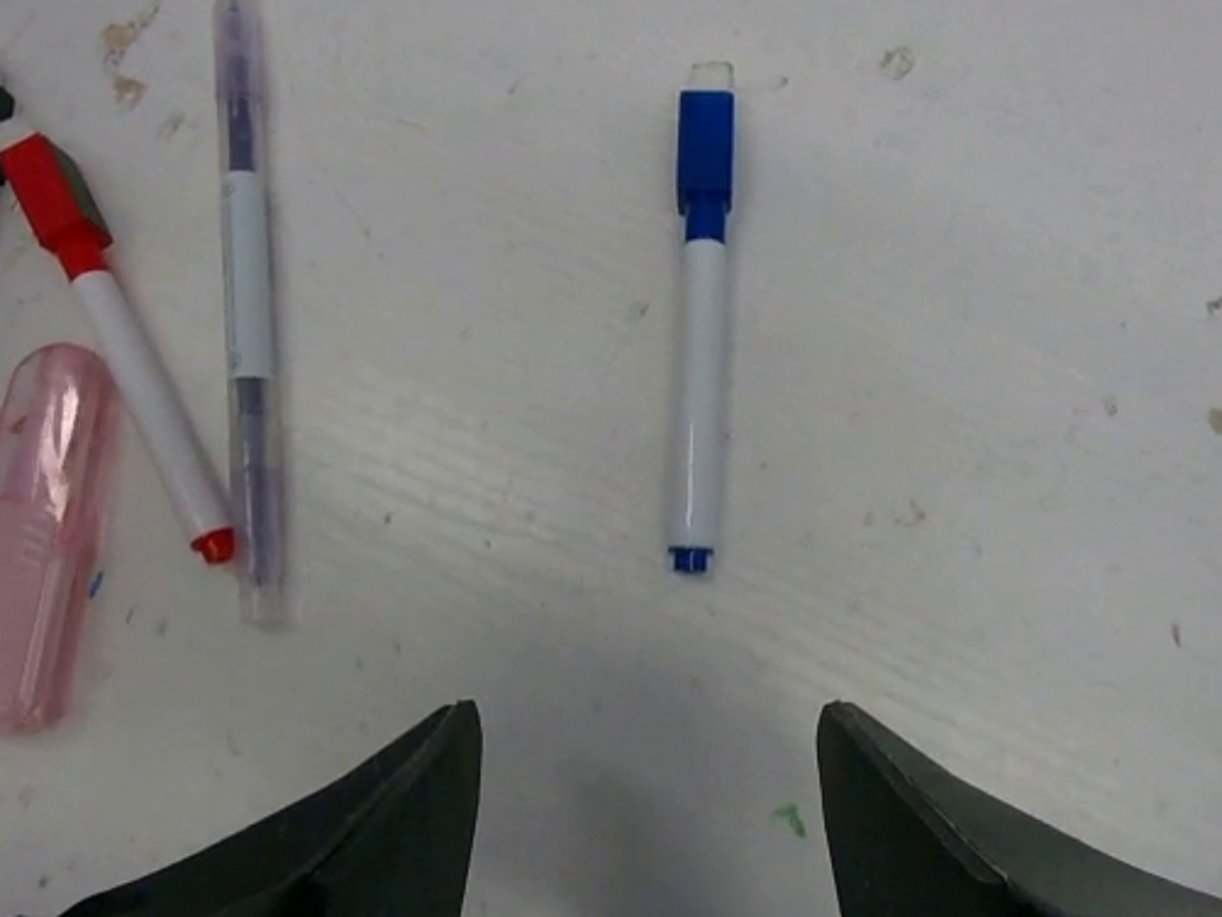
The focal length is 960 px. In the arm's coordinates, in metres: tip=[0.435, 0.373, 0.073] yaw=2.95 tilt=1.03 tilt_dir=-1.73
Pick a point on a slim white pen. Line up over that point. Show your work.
Slim white pen: pixel (237, 32)
Spot straight below the gripper: (663, 689)
Error right in the picture ≈ -0.098 m
Error up in the picture ≈ 0.149 m
Picture right, in the arm's axes = (cos(yaw), sin(yaw)) = (cos(2.95), sin(2.95)) = (-0.982, 0.190)
Picture up, in the arm's axes = (-sin(yaw), cos(yaw)) = (-0.190, -0.982)
Move = error right × picture right + error up × picture up = -0.098 × (-0.982, 0.190) + 0.149 × (-0.190, -0.982) = (0.068, -0.165) m
New position = tip + move = (0.435, 0.373) + (0.068, -0.165) = (0.503, 0.208) m
Length of the move = √(0.068² + (-0.165)²) = 0.178 m
Lined up before moving (within 0.02 m)? 0.178 ≥ 0.02, so no
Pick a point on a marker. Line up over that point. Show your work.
Marker: pixel (42, 174)
Spot straight below the gripper: (663, 689)
Error right in the picture ≈ -0.137 m
Error up in the picture ≈ 0.111 m
Picture right, in the arm's axes = (cos(yaw), sin(yaw)) = (cos(2.95), sin(2.95)) = (-0.982, 0.190)
Picture up, in the arm's axes = (-sin(yaw), cos(yaw)) = (-0.190, -0.982)
Move = error right × picture right + error up × picture up = -0.137 × (-0.982, 0.190) + 0.111 × (-0.190, -0.982) = (0.113, -0.135) m
New position = tip + move = (0.435, 0.373) + (0.113, -0.135) = (0.548, 0.238) m
Length of the move = √(0.113² + (-0.135)²) = 0.176 m
Lined up before moving (within 0.02 m)? 0.176 ≥ 0.02, so no
